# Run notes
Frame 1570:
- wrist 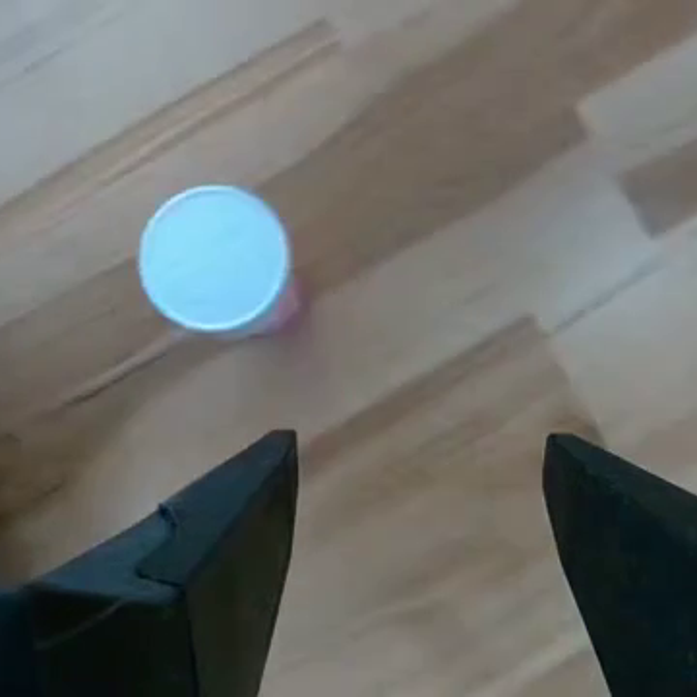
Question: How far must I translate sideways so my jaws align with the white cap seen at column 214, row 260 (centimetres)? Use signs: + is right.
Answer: -4.0

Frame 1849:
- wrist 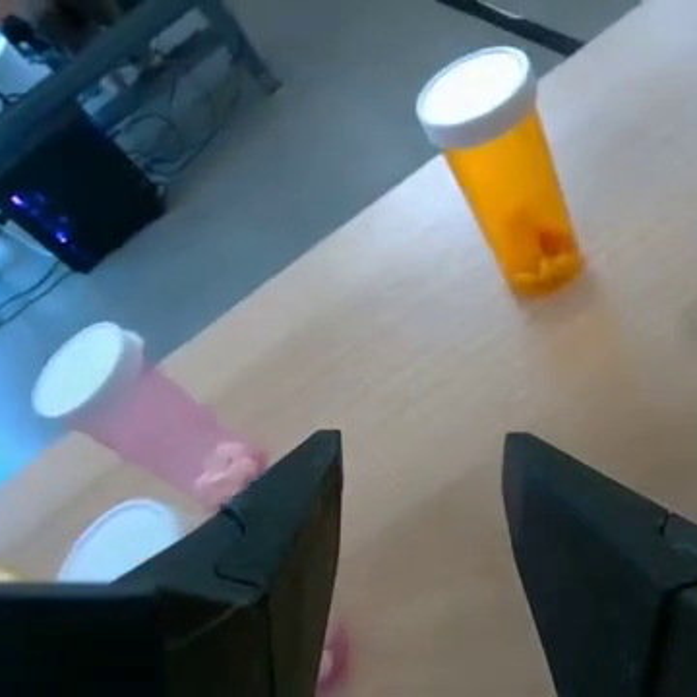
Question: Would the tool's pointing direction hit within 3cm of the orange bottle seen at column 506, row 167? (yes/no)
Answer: No.

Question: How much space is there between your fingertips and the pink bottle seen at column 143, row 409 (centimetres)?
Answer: 7.6

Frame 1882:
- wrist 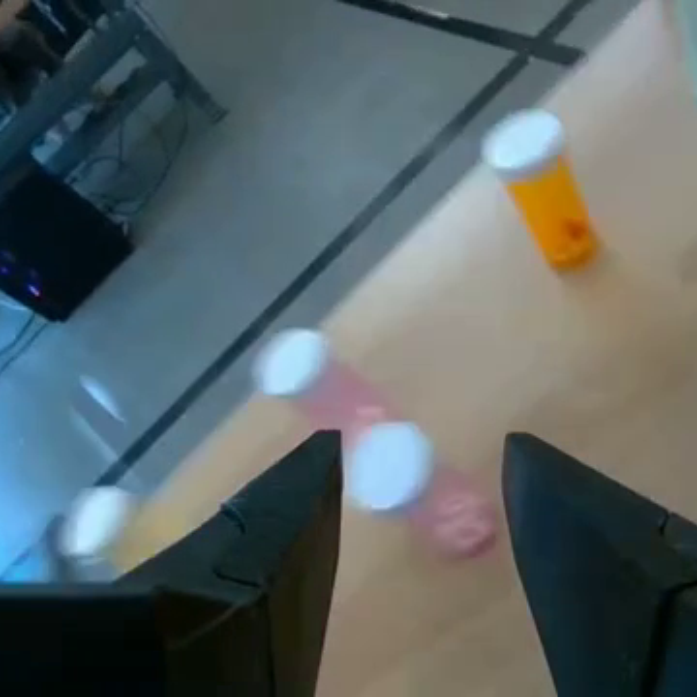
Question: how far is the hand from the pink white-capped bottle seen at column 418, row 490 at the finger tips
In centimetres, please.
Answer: 6.1

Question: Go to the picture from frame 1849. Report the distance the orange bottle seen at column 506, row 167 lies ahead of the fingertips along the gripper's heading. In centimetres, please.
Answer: 5.6

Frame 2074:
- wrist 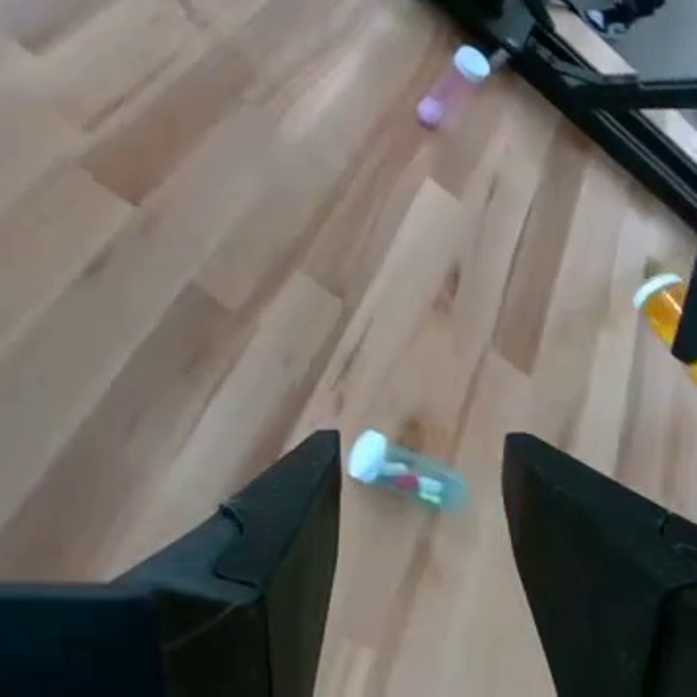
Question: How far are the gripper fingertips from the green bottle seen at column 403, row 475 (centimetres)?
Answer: 23.5

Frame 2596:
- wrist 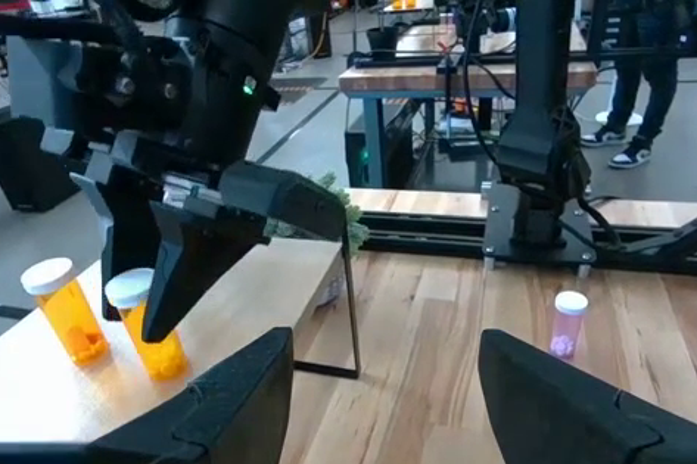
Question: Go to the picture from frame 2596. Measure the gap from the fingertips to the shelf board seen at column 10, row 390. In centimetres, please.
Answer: 27.1

